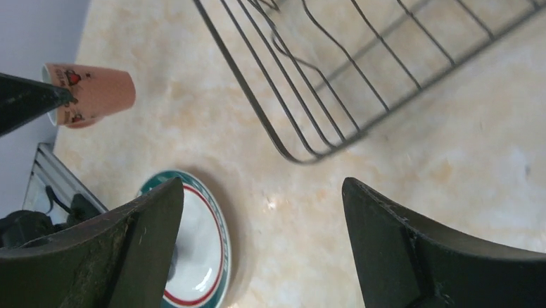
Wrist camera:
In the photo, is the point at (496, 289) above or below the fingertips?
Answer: below
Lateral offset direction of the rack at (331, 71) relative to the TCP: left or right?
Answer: right
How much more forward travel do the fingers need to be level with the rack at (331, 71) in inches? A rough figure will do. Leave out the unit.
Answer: 7
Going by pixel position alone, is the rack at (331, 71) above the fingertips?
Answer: yes
